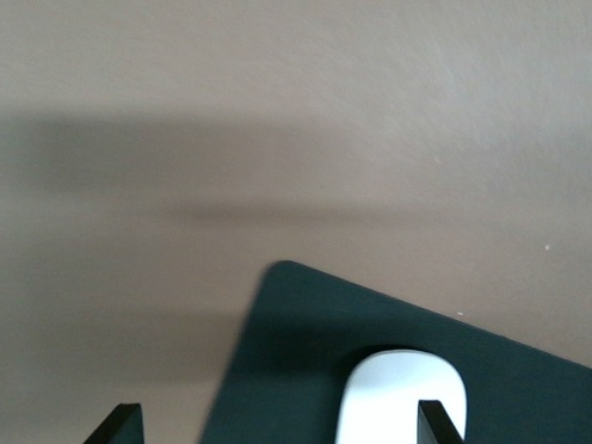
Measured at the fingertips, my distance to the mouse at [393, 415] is 0.072 m.
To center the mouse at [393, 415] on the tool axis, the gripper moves 0.048 m to the right and 0.026 m down.
